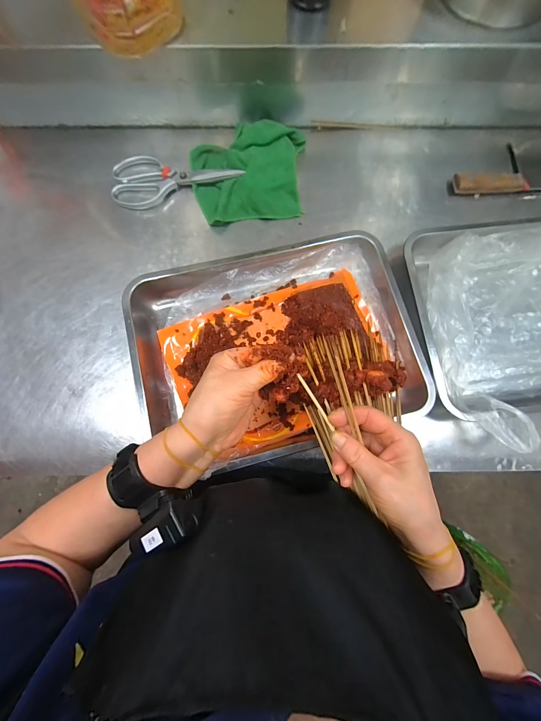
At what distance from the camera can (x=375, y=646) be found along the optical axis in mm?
161

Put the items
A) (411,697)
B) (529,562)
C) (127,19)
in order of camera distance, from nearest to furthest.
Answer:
(411,697), (127,19), (529,562)

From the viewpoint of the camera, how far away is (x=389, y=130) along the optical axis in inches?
20.36

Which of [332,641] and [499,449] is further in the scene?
[499,449]

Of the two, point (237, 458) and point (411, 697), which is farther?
point (237, 458)

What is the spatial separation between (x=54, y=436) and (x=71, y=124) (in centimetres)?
55.2

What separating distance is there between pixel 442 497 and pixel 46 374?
1.218 metres

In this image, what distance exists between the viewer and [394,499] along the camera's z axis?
8.75 inches

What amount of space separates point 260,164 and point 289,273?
21.5 centimetres

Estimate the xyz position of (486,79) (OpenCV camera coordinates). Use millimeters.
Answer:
(333, -433, 428)

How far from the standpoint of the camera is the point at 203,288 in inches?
15.88

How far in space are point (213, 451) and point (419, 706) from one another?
0.193m

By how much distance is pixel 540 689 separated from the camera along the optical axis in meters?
0.237

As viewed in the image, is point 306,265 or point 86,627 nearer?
point 86,627

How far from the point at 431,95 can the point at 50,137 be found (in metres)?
0.671

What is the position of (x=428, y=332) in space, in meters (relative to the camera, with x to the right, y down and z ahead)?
(0.224, -0.040, 0.396)

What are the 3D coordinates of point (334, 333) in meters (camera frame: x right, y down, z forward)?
(0.089, -0.037, 0.387)

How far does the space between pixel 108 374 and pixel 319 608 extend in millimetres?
394

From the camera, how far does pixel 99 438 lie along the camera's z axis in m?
0.400

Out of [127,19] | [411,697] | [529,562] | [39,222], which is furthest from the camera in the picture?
[529,562]

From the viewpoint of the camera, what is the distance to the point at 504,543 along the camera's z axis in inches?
37.50

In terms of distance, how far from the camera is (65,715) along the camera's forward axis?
124mm

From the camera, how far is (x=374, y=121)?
0.507 m
